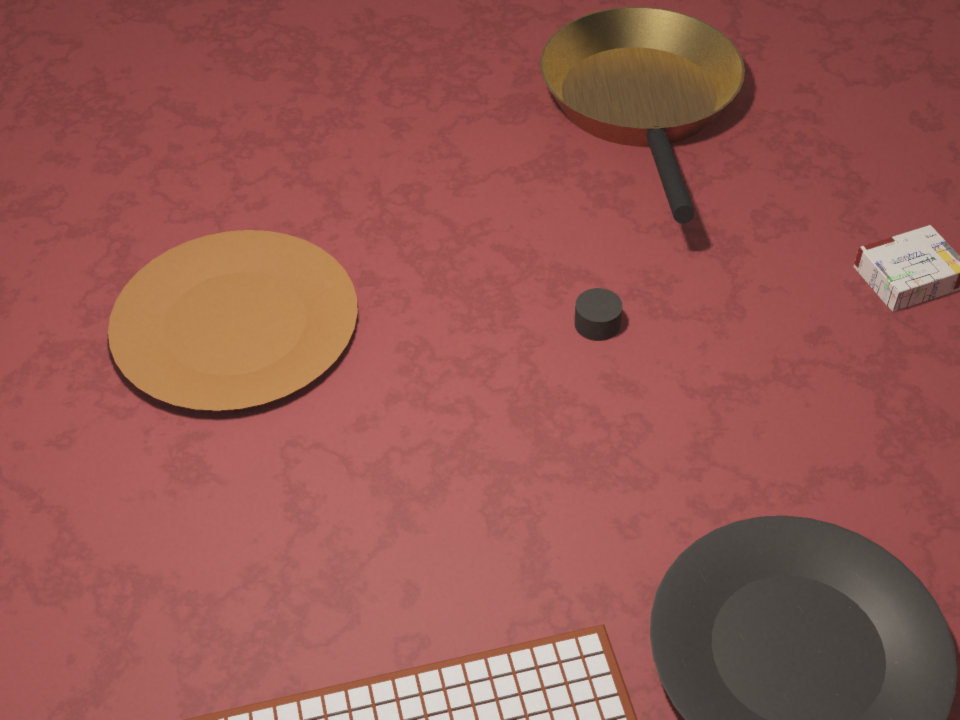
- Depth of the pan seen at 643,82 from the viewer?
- about 5.1 ft
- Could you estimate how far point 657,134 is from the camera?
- about 4.7 ft
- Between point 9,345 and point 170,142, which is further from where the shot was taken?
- point 170,142
